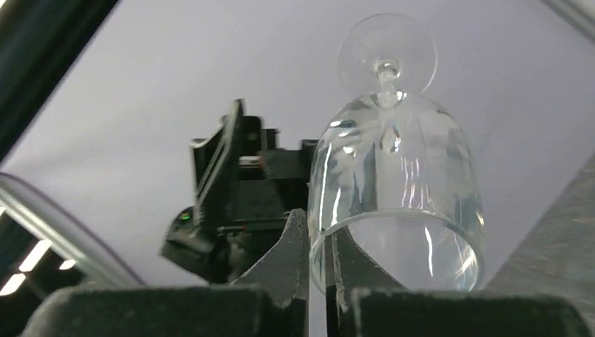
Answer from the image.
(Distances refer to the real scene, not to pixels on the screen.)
distance from the point at x=33, y=97 to the point at x=108, y=115 is roughly 1.900 m
distance from the point at x=310, y=231 to the point at x=47, y=206 is roughly 0.894 m
distance from the point at x=516, y=7 to the point at x=500, y=103 is roughly 0.193 m
The depth of the point at x=516, y=7 is 0.727 m.
The point at x=33, y=97 appears at a camera distance of 2.303 m.
Along the viewing axis, the point at x=32, y=203 lies beyond the point at x=310, y=231 by 0.709 m.
Looking through the camera, the point at x=500, y=103 is about 0.737 m away.
